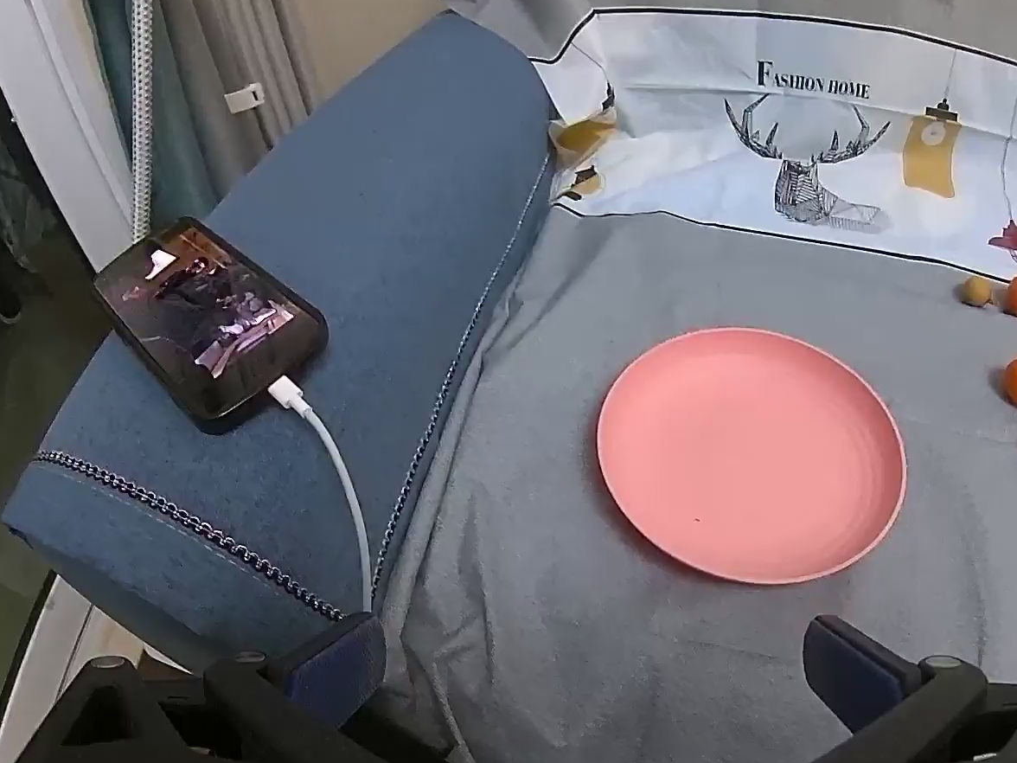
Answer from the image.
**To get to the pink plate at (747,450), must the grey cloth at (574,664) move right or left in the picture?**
Right.

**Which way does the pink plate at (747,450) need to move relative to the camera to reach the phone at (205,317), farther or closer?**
Closer.

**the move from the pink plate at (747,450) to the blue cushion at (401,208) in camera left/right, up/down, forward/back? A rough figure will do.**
0.22 meters to the left / 0.15 meters up / 0.04 meters back.

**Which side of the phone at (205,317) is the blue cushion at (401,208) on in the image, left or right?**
Right.

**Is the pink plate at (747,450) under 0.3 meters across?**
Yes.

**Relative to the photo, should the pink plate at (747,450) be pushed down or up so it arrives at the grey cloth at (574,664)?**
Down.

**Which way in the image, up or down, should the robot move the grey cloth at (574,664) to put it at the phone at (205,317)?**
Up.

